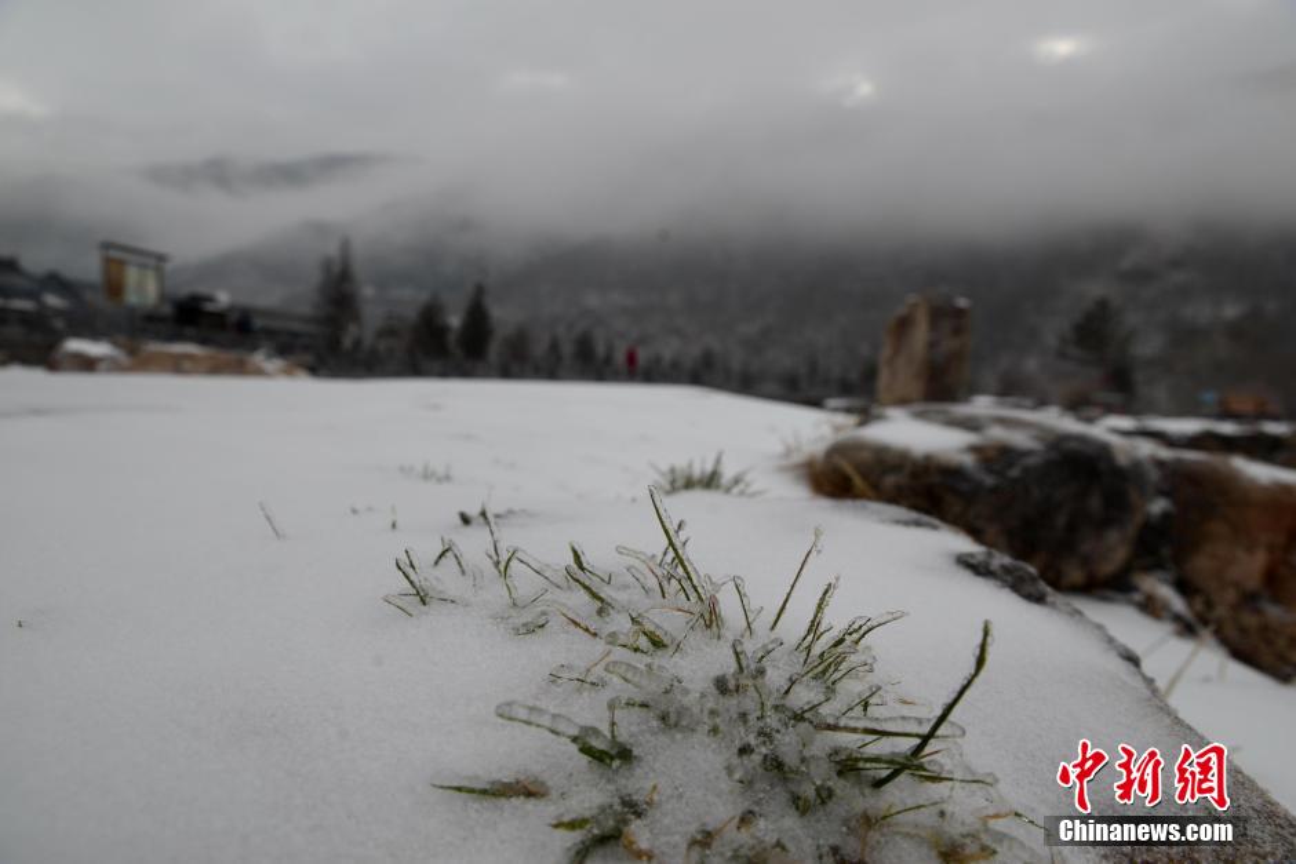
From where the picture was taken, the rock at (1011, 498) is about 128 centimetres away.
